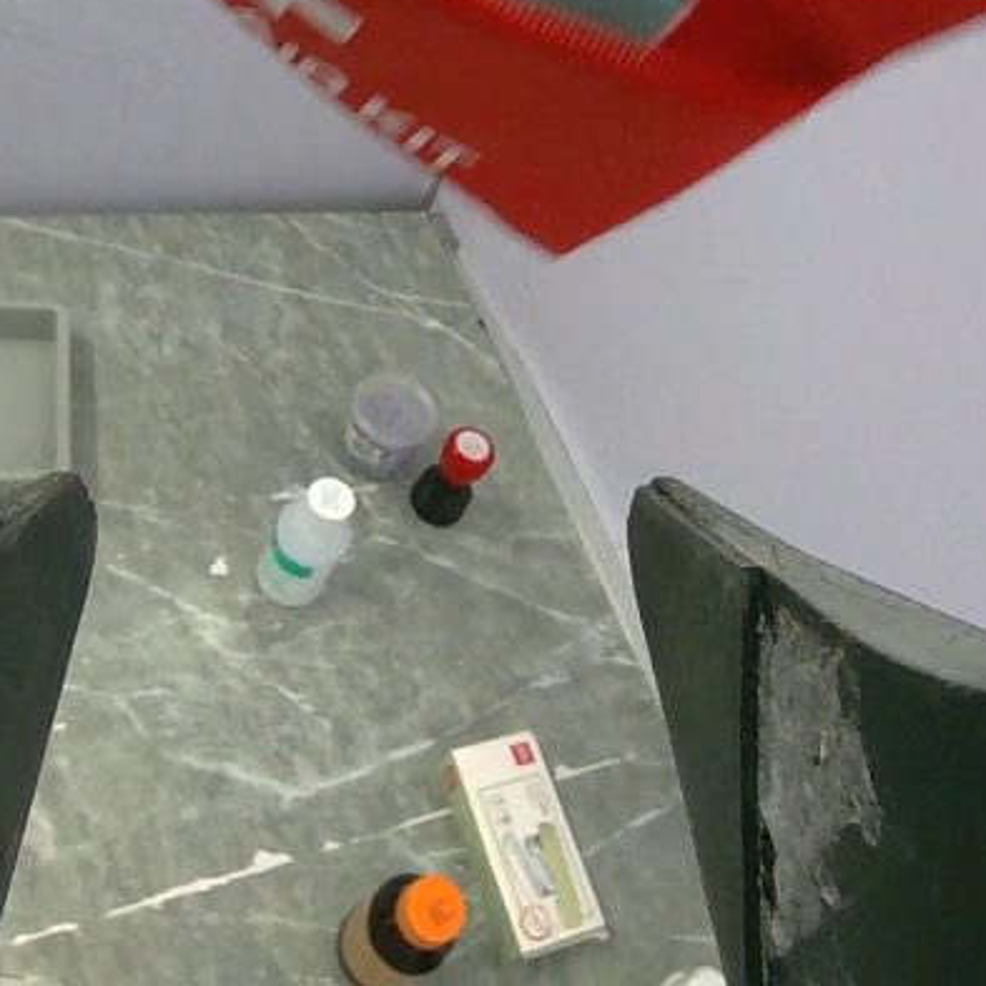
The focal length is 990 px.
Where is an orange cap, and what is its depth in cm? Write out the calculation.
Location: (432, 909)
Opposite edges: (397, 911), (465, 911)
Apparent span = 465 - 397 = 68 px
Actual span ≈ 3.2 cm
Depth = focal length · actual span / apparent span = 990 · 3.2 / 68 = 46.6 cm
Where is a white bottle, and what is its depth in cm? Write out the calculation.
Location: (309, 545)
Opposite edges: (277, 522), (337, 559)
Apparent span = √((337 - 277)² + (559 - 522)²) = 70 px
Actual span ≈ 4.2 cm
Depth = focal length · actual span / apparent span = 990 · 4.2 / 70 = 59.4 cm
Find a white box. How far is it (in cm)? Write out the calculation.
Location: (510, 816)
Opposite edges: (475, 862), (570, 829)
Apparent span = √((570 - 475)² + (862 - 829)²) = 101 px
Actual span ≈ 5.8 cm
Depth = focal length · actual span / apparent span = 990 · 5.8 / 101 = 56.9 cm
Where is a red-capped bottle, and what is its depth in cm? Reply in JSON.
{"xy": [442, 490], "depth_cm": 68.9}
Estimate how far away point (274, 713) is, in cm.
58.6
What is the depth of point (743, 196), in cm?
60.4
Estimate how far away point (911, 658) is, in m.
0.078
